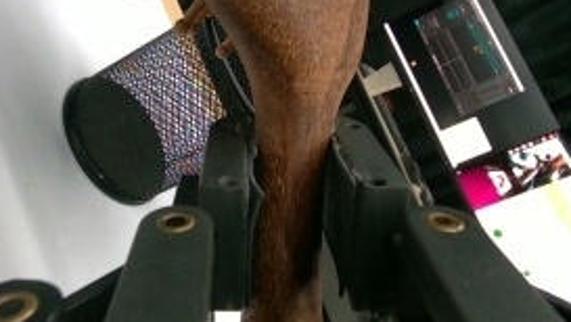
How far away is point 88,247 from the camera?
0.708ft

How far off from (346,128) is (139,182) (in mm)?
174

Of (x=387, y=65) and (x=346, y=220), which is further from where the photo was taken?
(x=387, y=65)

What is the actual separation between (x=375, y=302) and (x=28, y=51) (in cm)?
22.6

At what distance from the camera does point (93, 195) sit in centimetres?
23.3

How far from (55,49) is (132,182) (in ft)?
0.302

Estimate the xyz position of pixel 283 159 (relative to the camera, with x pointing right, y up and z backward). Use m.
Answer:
(-0.001, 0.000, -0.089)

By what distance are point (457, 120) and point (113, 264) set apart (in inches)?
60.57

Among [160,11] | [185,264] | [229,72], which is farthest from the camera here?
[160,11]

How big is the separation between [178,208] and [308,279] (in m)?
0.031

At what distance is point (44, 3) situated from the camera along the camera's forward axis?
0.256m

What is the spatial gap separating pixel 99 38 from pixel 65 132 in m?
0.097

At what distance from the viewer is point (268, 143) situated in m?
0.090

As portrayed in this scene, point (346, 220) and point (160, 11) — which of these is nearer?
point (346, 220)

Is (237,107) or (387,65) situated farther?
(387,65)

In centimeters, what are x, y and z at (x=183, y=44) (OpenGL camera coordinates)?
(-5.0, 5.6, -21.3)

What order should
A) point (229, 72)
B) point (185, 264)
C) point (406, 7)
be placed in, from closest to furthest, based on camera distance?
point (185, 264) < point (229, 72) < point (406, 7)

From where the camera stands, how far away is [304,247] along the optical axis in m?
0.088

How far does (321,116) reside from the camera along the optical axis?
9.0 centimetres

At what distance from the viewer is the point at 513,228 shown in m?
1.601

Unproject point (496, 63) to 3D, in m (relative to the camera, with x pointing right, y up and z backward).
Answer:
(0.698, 0.326, -1.550)

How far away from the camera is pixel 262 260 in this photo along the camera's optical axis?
8.7cm

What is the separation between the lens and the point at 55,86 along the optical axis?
0.237m
